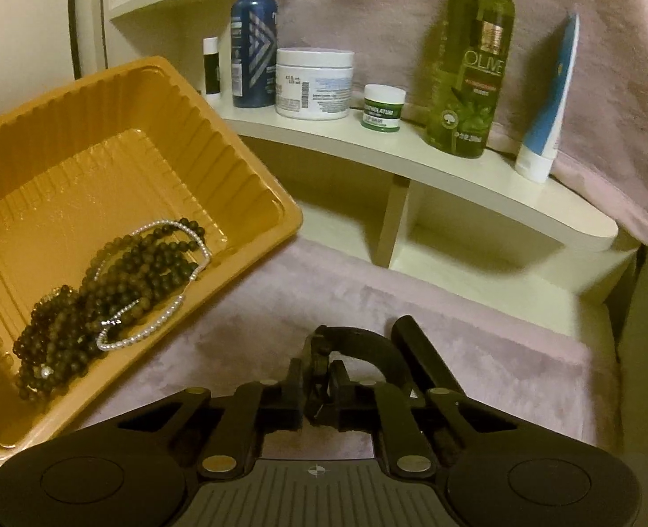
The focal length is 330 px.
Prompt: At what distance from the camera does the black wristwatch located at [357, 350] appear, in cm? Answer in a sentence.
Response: From the viewpoint of this photo, the black wristwatch located at [357, 350] is 17.4 cm away.

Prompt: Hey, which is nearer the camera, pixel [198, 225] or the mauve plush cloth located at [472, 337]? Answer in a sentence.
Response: Of pixel [198, 225] and the mauve plush cloth located at [472, 337], the lower depth value goes to the mauve plush cloth located at [472, 337].

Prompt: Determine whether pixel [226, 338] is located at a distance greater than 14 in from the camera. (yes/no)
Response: no

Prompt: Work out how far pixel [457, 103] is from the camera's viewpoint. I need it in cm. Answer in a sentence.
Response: The camera is separated from pixel [457, 103] by 19.5 cm.

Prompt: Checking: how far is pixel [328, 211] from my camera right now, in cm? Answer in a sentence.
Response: Relative to the camera, pixel [328, 211] sits at a depth of 33.5 cm.

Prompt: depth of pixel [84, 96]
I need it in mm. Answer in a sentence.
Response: The camera sees pixel [84, 96] at a depth of 195 mm.

